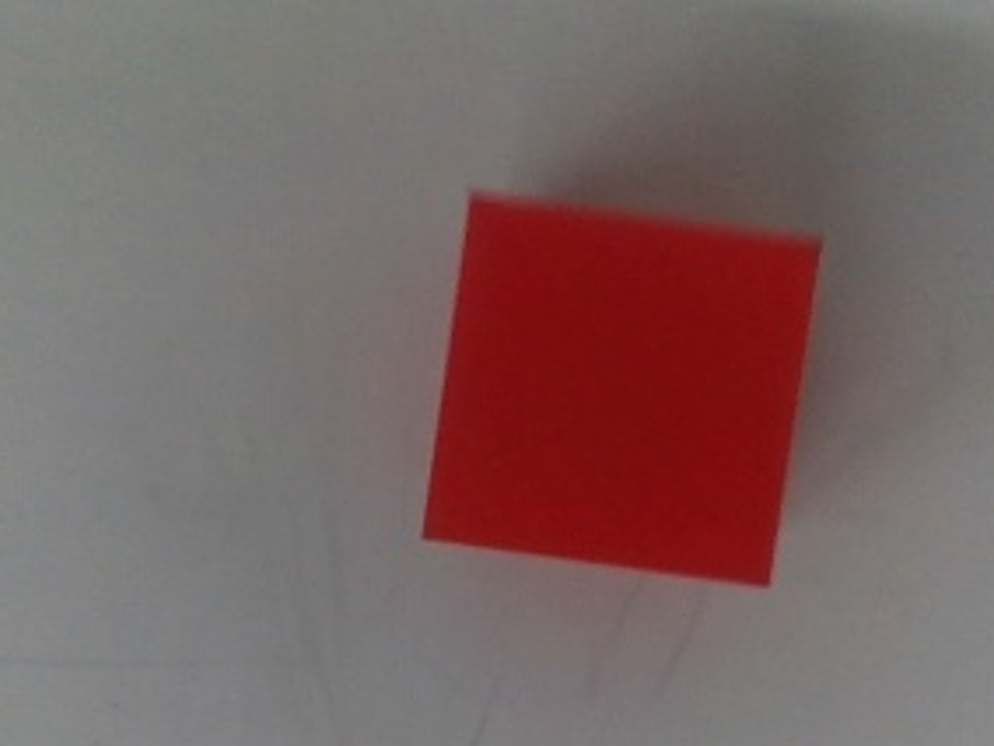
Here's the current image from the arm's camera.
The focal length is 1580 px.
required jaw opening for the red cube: 4.8 centimeters
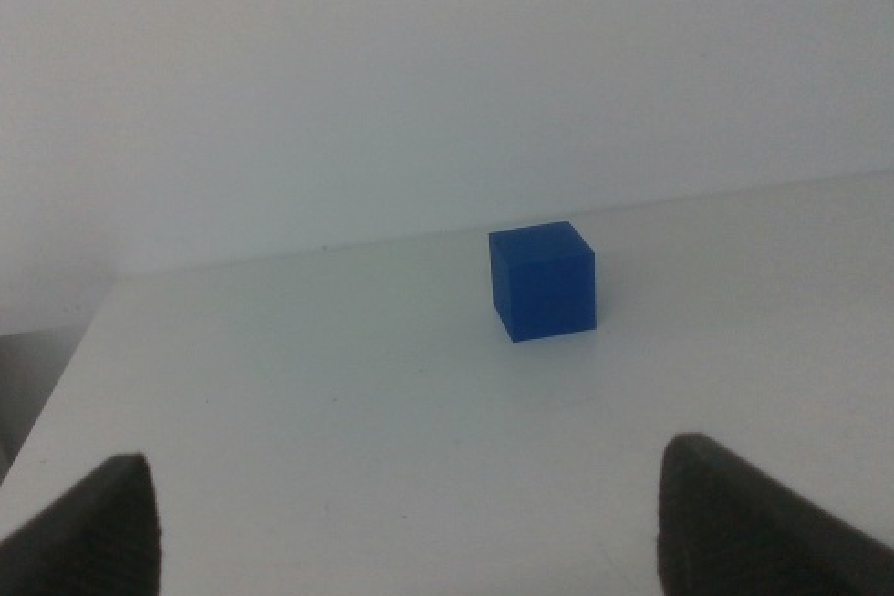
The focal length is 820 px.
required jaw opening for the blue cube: 5.9 centimeters
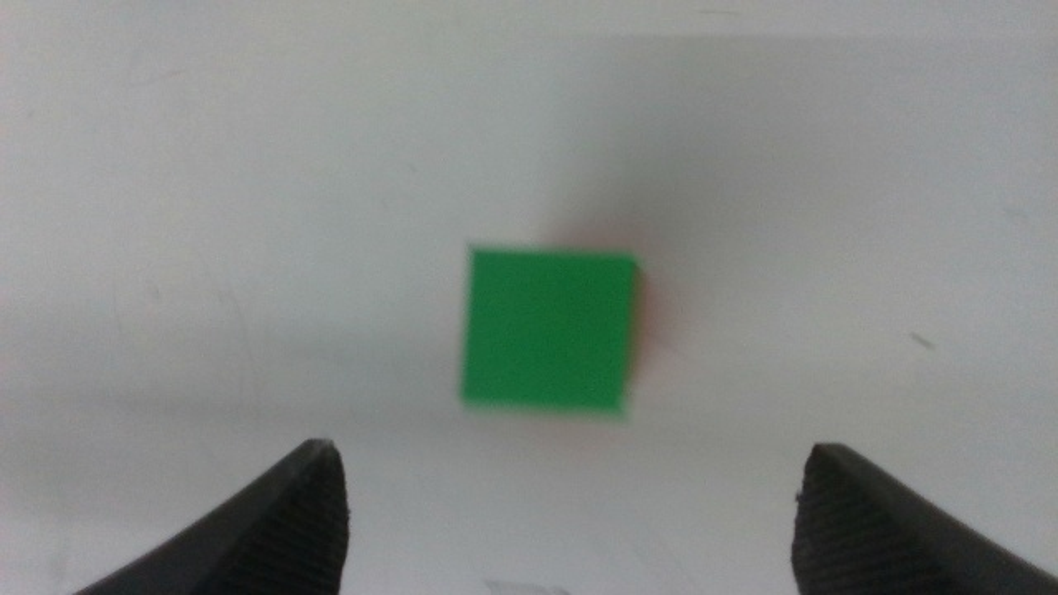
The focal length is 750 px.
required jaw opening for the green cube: 4.6 centimeters
